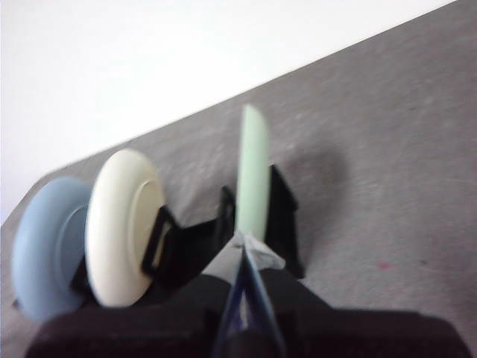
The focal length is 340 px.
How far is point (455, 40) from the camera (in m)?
0.543
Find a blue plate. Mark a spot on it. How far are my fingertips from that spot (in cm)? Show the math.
Where the fingertips would meet: at (244, 242), depth ≈ 13.4 cm
Blue plate: at (48, 245), depth ≈ 39.9 cm
Ahead = object depth − fingertip depth = 39.9 − 13.4 = 26.5 cm
Right of the fingertips ≈ -23.1 cm
Down from the fingertips ≈ 5.4 cm
Total distance = √(ahead² + right² + down²) = √(26.5² + (-23.1)² + 5.4²) = 35.6 cm
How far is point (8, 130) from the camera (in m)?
0.923
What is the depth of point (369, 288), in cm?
33.5
